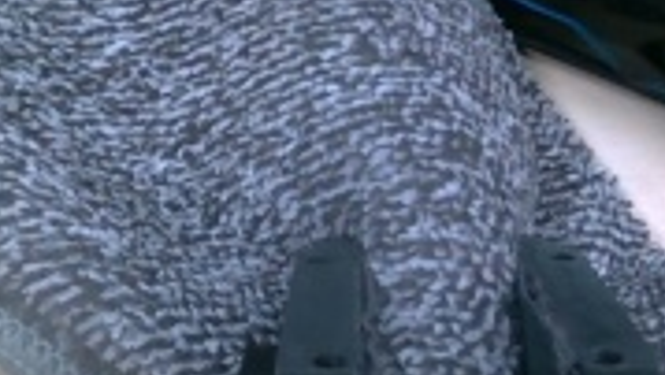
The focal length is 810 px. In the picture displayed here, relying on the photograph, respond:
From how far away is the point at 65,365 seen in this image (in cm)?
8.9

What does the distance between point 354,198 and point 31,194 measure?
3.7 centimetres

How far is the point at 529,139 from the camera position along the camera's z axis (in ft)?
0.393

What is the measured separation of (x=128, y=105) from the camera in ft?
0.342

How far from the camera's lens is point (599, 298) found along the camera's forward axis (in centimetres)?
8.0

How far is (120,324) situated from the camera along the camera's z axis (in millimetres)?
87

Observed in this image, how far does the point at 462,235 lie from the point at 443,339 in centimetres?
1.4

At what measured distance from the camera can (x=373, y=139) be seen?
10.1cm

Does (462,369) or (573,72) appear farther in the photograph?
(573,72)

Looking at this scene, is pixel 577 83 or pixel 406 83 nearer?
pixel 406 83

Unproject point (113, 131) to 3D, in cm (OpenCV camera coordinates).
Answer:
(-2.7, -0.7, 10.3)

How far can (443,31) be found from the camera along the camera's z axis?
11.6cm

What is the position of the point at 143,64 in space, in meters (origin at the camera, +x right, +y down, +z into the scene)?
(-0.024, -0.015, 0.106)

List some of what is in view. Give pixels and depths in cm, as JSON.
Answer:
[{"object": "grey cloth", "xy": [191, 90], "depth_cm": 10.6}]

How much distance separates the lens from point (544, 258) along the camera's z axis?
3.54 inches

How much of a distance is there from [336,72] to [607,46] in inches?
2.41

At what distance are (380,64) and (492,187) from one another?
2.2cm

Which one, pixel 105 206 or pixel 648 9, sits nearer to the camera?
pixel 105 206
